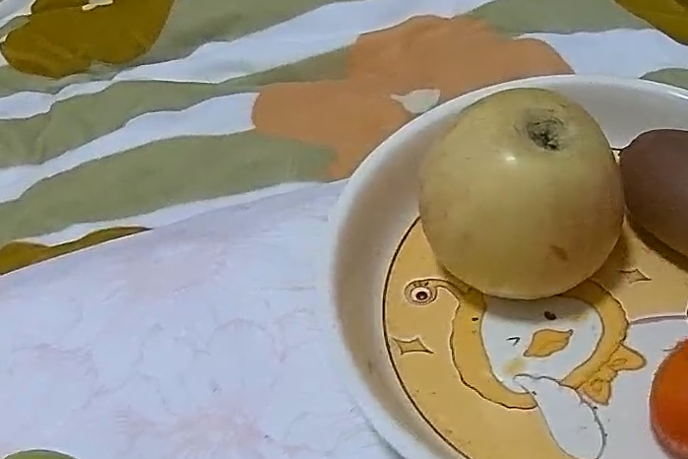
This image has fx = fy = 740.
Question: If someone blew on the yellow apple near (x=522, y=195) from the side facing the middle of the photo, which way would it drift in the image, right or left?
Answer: right

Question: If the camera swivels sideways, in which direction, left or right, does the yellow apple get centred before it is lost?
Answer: right

